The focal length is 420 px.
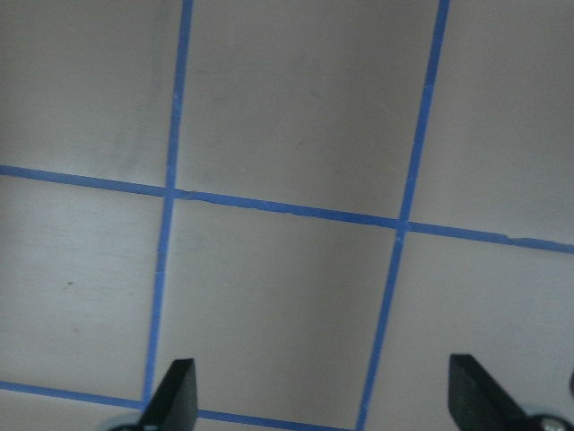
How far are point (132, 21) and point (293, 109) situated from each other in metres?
0.17

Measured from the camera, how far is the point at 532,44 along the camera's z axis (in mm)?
393

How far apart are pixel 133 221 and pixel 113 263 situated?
51 millimetres

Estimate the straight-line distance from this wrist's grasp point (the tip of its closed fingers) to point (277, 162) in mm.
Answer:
280

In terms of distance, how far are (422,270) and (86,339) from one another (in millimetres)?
367

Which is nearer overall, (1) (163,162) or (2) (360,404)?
(1) (163,162)

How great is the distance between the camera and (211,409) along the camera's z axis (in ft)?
1.52

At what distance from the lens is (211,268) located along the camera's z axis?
43.6 centimetres

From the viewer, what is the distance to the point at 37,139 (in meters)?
0.41

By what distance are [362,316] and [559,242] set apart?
0.705 feet

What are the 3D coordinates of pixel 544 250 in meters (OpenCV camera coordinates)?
(0.264, 0.036, 0.429)

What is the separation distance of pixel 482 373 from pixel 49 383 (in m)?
0.49

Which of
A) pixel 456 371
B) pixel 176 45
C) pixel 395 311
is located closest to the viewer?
pixel 456 371

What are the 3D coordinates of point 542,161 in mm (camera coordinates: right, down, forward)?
(251, -54, 413)

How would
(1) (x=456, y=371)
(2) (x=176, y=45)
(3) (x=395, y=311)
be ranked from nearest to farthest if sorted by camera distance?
1. (1) (x=456, y=371)
2. (2) (x=176, y=45)
3. (3) (x=395, y=311)

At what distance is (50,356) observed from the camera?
45.6 cm

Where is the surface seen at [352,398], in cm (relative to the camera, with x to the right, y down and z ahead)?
(7.0, 20.1, 45.9)

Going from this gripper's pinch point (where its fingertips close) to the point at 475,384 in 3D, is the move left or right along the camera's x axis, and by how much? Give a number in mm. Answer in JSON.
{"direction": "right", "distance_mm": 44}

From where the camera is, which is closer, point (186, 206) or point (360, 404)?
point (186, 206)

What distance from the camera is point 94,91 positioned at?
406 millimetres

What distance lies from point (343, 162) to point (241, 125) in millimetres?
108

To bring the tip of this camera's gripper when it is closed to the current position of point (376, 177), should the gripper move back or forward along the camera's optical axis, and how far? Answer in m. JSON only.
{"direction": "forward", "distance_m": 0.257}

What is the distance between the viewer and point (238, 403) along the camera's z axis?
462mm

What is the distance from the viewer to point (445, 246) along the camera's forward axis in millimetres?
429

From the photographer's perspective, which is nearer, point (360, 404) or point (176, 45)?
point (176, 45)

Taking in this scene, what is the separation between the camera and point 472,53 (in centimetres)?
39.6

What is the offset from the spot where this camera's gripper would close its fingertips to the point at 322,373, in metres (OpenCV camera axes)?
(0.025, 0.114, 0.295)
